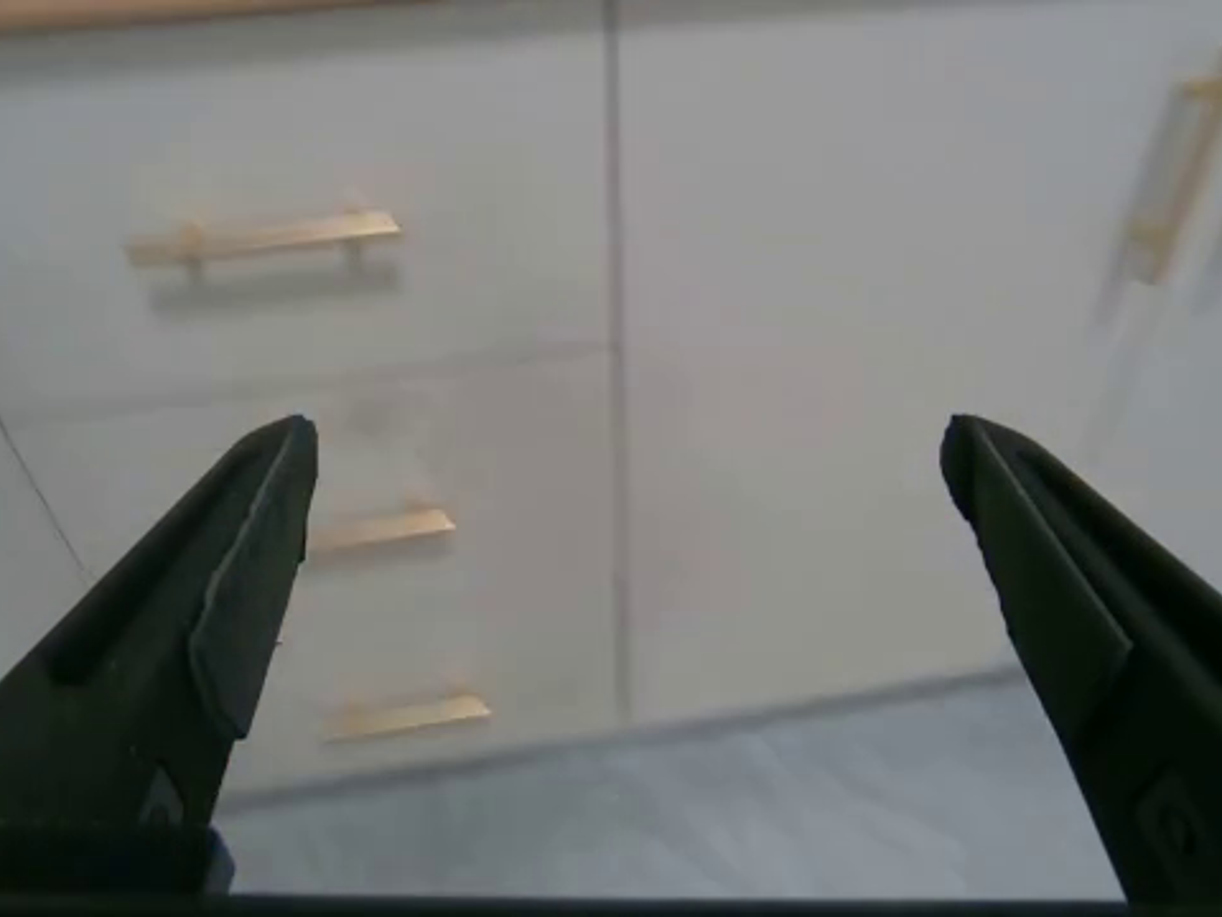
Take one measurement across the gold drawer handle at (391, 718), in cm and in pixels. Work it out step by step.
True size ≈ 15.1 cm
Endpoints: (330, 726), (487, 707)
Size in pixels = √((487 - 330)² + (726 - 707)²) = 158 px
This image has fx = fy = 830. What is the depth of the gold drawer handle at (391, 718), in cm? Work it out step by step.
Depth = focal length · true size / size in pixels = 830 · 15.1 / 158 = 79.3 cm
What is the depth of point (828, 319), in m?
0.637
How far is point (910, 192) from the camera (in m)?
0.586
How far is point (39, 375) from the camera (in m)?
0.523
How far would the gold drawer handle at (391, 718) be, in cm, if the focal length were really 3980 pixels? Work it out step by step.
Depth = focal length · true size / size in pixels = 3980 · 15.1 / 158 = 380.4 cm
